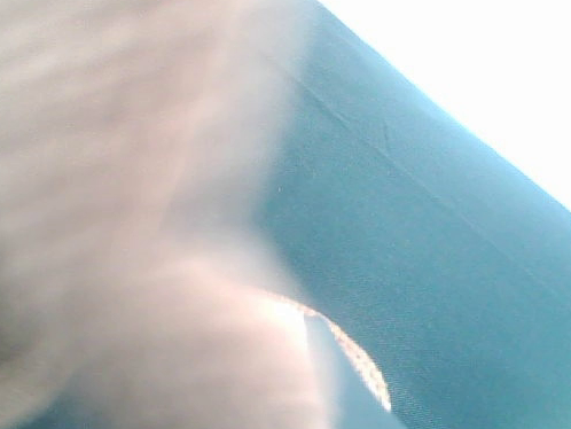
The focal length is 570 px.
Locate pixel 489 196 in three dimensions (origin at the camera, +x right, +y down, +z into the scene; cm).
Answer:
(25.4, -2.2, 71.8)

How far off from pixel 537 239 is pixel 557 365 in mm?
175

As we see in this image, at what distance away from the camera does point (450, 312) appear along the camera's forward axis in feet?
1.82

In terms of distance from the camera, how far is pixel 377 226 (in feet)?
1.92

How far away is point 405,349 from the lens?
0.51 m

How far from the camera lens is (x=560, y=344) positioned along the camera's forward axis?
60.8 centimetres

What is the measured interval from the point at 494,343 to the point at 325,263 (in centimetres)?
18.6

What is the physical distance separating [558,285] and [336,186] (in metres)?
0.29

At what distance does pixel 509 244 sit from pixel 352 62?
300 mm

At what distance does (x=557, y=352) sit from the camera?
0.60 meters

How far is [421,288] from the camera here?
0.56 metres

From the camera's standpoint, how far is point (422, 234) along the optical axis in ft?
2.00

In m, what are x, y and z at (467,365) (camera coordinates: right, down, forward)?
(0.165, 0.137, 0.526)

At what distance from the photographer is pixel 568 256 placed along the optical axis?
2.341ft

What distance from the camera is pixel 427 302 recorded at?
1.805 feet

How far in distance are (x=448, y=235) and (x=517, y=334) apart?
12.1 centimetres

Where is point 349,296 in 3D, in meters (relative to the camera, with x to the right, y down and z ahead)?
(0.057, 0.074, 0.518)
